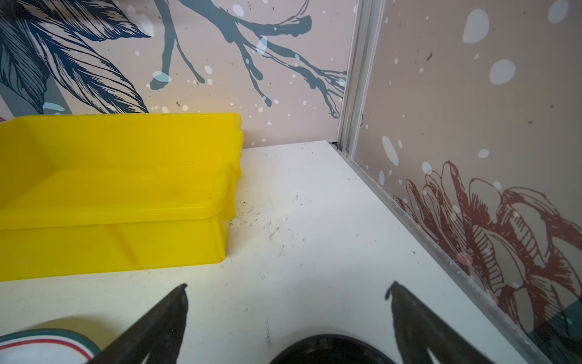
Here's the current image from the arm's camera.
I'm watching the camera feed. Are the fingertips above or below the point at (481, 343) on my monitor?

above

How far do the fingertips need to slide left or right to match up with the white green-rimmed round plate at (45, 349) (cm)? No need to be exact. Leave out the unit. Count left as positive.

22

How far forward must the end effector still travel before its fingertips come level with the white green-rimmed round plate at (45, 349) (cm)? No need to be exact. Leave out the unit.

3

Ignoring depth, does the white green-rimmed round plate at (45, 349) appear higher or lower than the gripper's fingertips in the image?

lower

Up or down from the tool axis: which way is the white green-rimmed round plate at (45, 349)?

down

